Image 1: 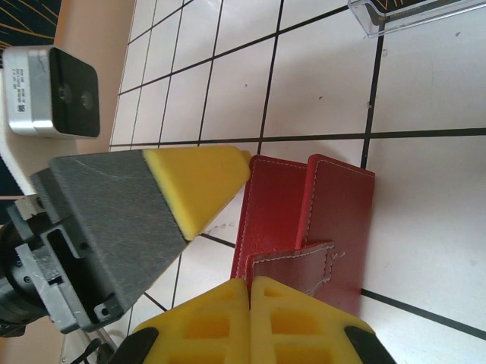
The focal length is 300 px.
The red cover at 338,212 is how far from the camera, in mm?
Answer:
150 mm
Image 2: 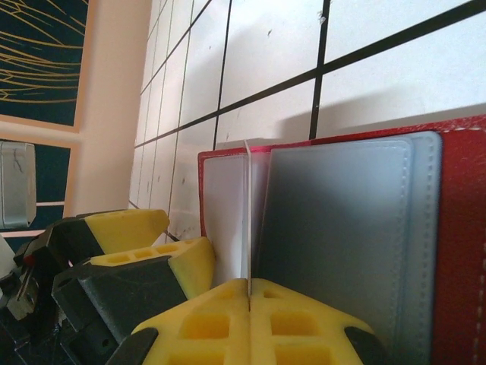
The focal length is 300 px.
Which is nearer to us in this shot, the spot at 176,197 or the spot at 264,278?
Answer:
the spot at 264,278
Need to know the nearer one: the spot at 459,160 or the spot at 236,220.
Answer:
the spot at 459,160
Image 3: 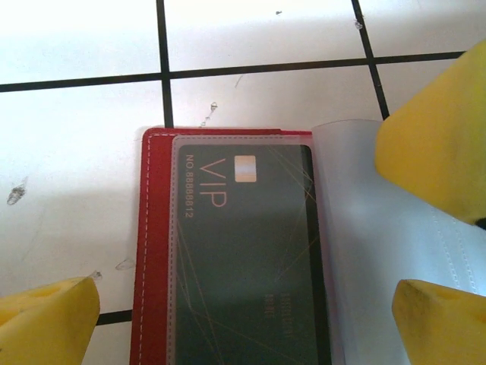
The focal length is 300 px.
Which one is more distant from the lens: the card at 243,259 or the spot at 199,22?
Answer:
the spot at 199,22
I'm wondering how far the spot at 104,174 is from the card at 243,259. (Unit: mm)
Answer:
67 mm
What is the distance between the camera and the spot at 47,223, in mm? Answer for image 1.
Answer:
126 mm
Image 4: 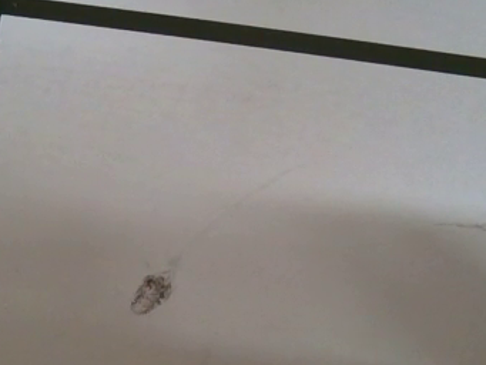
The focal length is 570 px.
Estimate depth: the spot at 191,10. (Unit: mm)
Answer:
107 mm
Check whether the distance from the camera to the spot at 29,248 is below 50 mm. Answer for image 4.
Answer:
no
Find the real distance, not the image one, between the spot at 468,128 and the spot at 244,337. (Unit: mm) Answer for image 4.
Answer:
55 mm
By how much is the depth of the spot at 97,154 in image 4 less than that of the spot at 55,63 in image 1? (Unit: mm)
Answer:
45 mm
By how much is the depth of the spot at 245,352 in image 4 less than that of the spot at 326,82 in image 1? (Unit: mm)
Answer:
134 mm
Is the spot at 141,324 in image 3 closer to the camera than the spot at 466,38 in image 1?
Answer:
yes
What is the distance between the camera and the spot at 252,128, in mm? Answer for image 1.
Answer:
282 mm
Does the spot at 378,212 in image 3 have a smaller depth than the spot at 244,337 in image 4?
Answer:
no
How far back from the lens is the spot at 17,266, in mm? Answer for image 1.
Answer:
141 mm
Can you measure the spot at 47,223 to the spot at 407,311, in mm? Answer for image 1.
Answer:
189 mm
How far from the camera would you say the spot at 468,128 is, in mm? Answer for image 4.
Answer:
107 mm
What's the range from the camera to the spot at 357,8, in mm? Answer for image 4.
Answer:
110 mm
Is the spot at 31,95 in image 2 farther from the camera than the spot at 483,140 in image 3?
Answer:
yes
